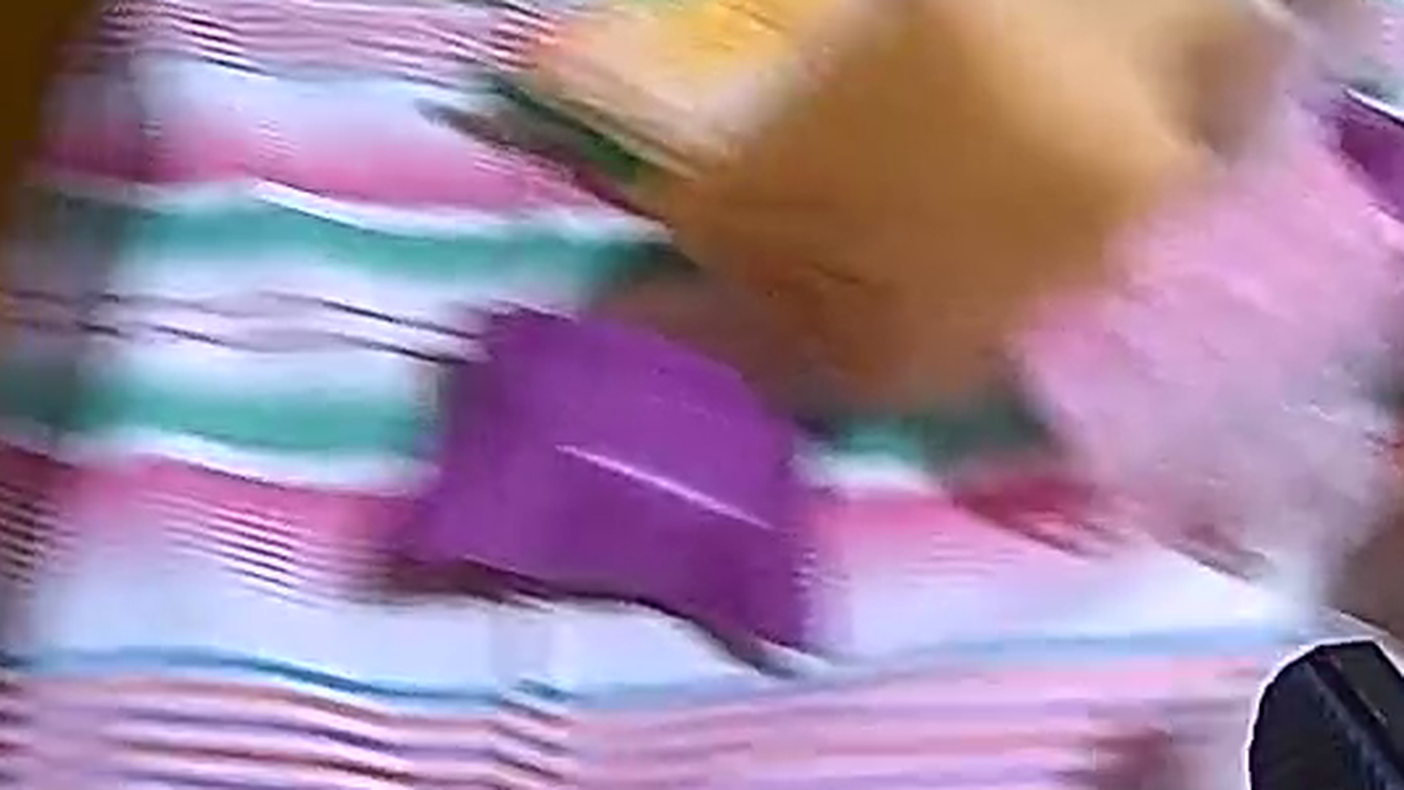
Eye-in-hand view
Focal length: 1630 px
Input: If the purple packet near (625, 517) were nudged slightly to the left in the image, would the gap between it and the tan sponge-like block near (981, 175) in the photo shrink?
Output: no
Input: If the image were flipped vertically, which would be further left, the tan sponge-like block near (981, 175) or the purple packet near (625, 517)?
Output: the purple packet
